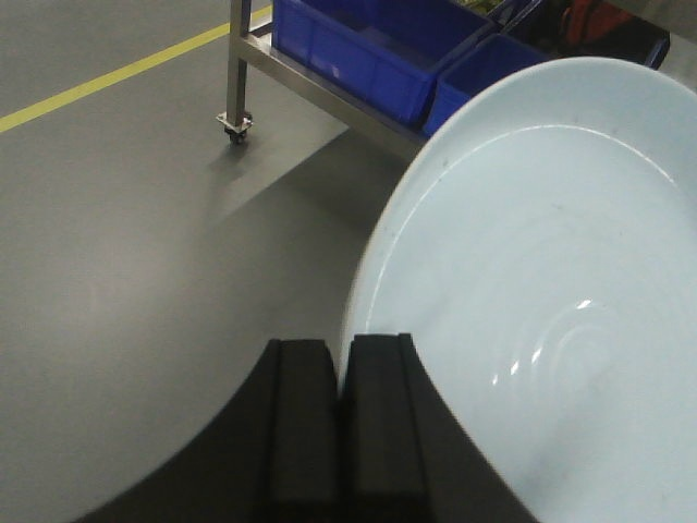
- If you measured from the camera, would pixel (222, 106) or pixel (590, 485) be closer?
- That's pixel (590, 485).
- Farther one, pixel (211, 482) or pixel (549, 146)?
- pixel (549, 146)
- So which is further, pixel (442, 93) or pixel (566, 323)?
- Pixel (442, 93) is the farther one.
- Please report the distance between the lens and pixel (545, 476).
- It's about 16.1 cm away.
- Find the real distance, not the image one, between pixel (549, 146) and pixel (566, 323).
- Straight line: 5.7 cm.
